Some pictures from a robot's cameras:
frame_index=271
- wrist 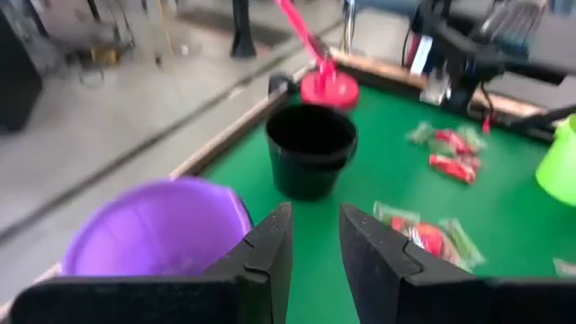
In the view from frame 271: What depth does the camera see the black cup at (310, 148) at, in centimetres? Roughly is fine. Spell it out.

fifty-four centimetres

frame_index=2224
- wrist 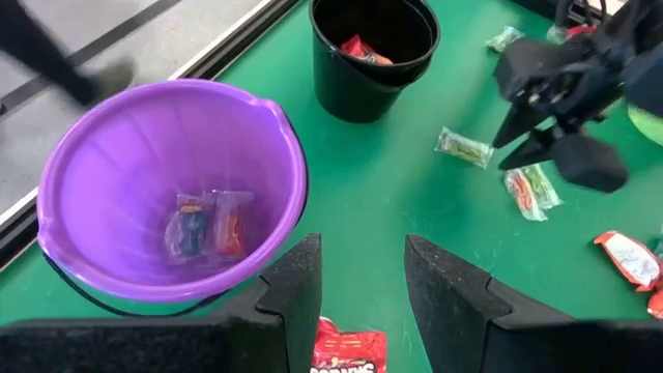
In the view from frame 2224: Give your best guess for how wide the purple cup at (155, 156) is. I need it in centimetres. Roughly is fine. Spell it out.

seventeen centimetres

